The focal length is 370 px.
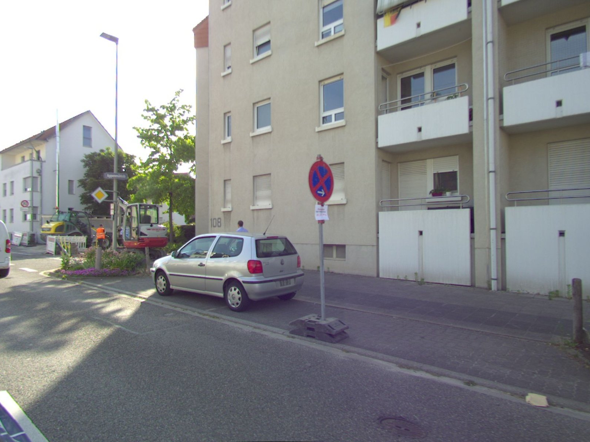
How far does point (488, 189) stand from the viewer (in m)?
8.85

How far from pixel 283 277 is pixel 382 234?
4.53m

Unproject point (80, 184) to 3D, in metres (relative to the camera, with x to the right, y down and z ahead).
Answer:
(-20.54, -3.36, 34.28)

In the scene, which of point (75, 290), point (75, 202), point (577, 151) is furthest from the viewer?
point (75, 202)

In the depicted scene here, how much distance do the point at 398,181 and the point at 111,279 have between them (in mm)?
9222

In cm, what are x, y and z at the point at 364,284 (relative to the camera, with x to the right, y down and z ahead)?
(192, 170, 1022)

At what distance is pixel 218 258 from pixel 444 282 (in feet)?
18.9

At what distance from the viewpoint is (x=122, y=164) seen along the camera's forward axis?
3566 centimetres

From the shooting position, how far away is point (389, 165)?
1154 cm

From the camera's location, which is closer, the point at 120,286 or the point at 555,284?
the point at 555,284

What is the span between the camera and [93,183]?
33.7m

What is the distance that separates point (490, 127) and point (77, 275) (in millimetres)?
12151

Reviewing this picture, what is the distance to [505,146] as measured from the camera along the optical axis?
9288mm

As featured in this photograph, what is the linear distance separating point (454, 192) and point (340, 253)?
3746 mm

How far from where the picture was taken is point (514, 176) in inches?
379

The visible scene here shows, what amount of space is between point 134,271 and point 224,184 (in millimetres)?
5128

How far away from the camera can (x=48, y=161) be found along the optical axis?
113 feet

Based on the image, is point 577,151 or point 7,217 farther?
point 7,217

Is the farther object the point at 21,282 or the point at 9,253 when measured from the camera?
the point at 21,282

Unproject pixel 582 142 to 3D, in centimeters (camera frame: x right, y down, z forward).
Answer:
(667, -178, 886)

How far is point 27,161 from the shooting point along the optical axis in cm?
3750

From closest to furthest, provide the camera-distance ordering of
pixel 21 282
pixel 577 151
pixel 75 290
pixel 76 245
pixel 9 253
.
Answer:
1. pixel 577 151
2. pixel 75 290
3. pixel 9 253
4. pixel 21 282
5. pixel 76 245

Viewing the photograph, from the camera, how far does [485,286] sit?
8.85m
